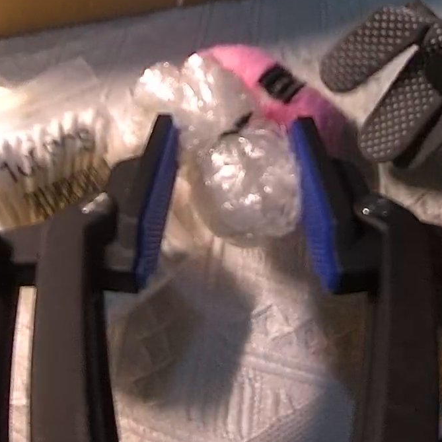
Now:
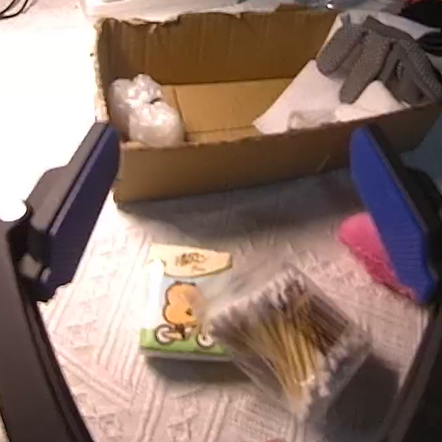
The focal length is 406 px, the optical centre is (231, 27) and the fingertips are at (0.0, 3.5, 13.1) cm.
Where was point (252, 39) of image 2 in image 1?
out of view
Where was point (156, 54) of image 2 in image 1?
out of view
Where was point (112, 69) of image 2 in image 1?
out of view
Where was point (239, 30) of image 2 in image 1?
out of view
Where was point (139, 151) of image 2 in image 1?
out of view
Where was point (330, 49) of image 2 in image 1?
out of view
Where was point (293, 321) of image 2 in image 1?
[56, 189]
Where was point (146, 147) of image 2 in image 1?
out of view
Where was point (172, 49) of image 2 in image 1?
out of view
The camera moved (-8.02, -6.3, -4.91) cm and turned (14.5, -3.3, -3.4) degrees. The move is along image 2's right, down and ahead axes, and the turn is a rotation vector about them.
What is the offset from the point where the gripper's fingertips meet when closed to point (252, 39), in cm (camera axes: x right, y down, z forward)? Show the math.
Same point in image 1: out of view, so can't triangulate
Depth by eye ≈ 34.7 cm
Right of the camera = (x - centre x) · depth / focal length = (252 - 231) · 34.7 / 406 = 1.8 cm
Down from the camera = (y - centre y) · depth / focal length = (39 - 27) · 34.7 / 406 = 1.0 cm
Offset = (right, down, depth) - fingertips = (1.8, 1.0, 34.7) - (0.0, 3.5, 13.1) = (1.8, -2.5, 21.6) cm
Would closing now pinch that exact spot? no
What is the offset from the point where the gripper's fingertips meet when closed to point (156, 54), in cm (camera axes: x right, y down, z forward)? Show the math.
Same point in image 1: out of view, so can't triangulate
Depth by eye ≈ 32.3 cm
Right of the camera = (x - centre x) · depth / focal length = (156 - 231) · 32.3 / 406 = -6.0 cm
Down from the camera = (y - centre y) · depth / focal length = (54 - 27) · 32.3 / 406 = 2.1 cm
Offset = (right, down, depth) - fingertips = (-6.0, 2.1, 32.3) - (0.0, 3.5, 13.1) = (-6.0, -1.4, 19.2) cm
Would closing now pinch that exact spot? no
